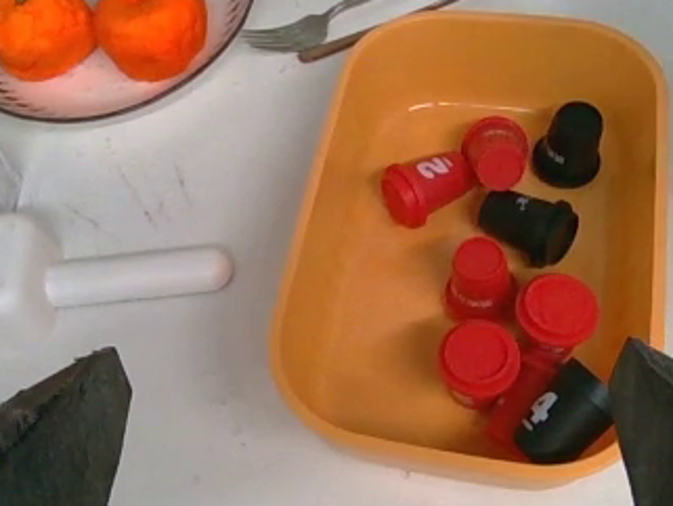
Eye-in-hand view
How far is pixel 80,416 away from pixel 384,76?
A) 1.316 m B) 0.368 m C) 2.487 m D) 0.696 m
B

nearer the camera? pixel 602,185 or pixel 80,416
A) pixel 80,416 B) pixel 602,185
A

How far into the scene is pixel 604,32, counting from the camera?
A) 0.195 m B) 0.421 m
B

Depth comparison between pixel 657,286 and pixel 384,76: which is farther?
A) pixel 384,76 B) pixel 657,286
A

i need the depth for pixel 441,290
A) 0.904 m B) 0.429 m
B

